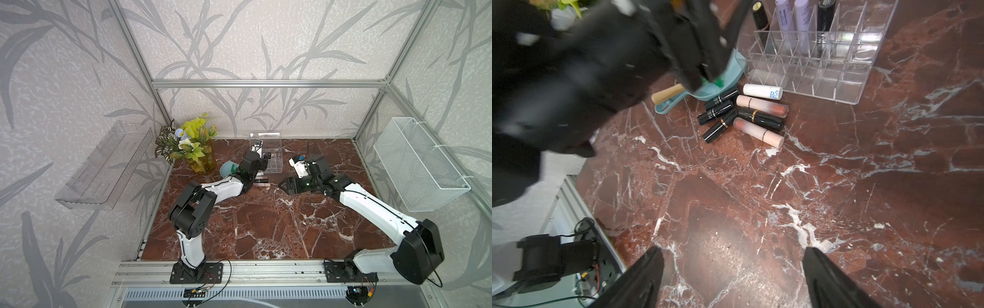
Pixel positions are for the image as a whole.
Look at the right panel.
Is the organizer at <838, 88> left or right of the robot hand?
a: left
b: right
b

i need the depth for the organizer at <838, 88>
a: 254 millimetres
b: 143 millimetres
c: 450 millimetres
d: 797 millimetres
a

Camera frame question: should the TCP go up or down to point at the organizer at <838, 88>?
a: up
b: down
a

